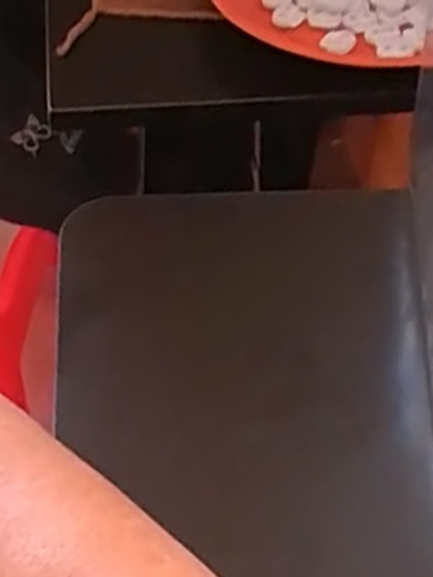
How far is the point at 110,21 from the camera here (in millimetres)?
560

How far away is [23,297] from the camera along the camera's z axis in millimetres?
1224

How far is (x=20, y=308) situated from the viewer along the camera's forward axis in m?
1.23

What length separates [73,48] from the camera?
539 mm

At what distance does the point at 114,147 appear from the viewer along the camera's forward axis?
83.2 cm

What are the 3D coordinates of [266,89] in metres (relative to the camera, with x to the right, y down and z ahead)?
(0.029, -0.119, 0.503)

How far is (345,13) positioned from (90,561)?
0.43 metres

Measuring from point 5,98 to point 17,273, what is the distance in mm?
457

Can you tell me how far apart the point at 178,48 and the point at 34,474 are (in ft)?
1.21

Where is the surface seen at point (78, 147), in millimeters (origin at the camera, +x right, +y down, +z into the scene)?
(-142, -145, 837)

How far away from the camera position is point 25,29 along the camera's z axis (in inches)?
31.22

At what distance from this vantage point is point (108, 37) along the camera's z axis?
55.4 cm

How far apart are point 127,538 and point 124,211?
0.708ft

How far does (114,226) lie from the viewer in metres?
0.41

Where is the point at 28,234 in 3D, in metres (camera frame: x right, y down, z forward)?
(-0.283, -0.081, 1.216)

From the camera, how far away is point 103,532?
0.23 metres
